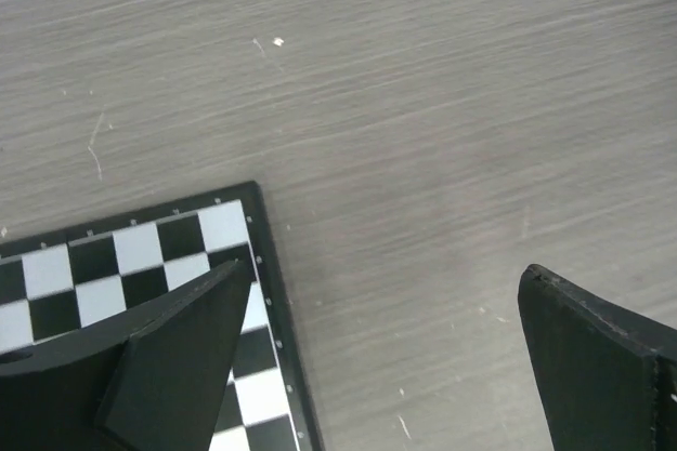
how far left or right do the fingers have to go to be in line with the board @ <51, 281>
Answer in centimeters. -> 24.0 centimeters left
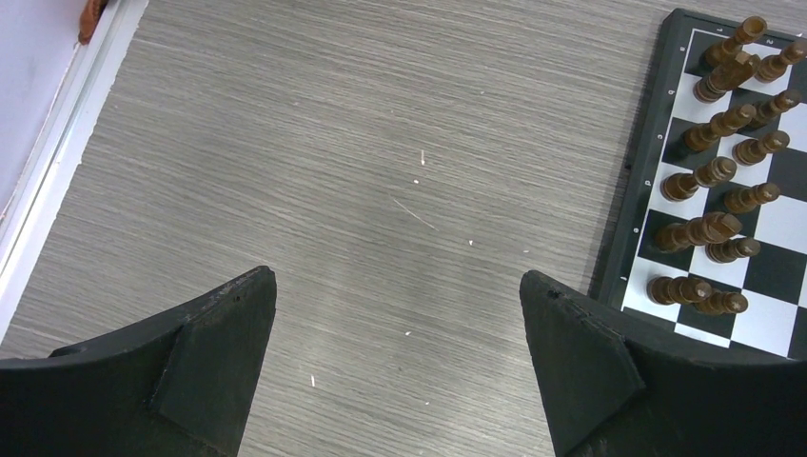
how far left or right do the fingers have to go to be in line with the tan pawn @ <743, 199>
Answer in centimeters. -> 20.3 centimeters right
